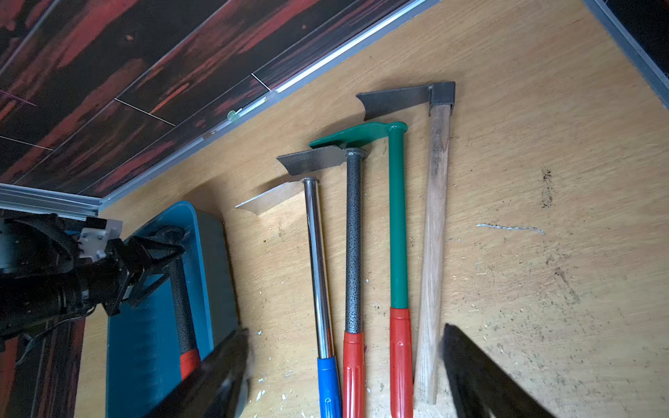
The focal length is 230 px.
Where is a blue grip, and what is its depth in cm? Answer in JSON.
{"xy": [328, 376], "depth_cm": 30.0}
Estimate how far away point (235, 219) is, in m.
0.453
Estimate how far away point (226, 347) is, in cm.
8.1
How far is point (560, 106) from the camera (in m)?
0.277
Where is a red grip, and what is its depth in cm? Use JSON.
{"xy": [400, 319], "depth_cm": 27.8}
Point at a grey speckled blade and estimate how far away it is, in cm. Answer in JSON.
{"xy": [305, 161], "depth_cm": 35.4}
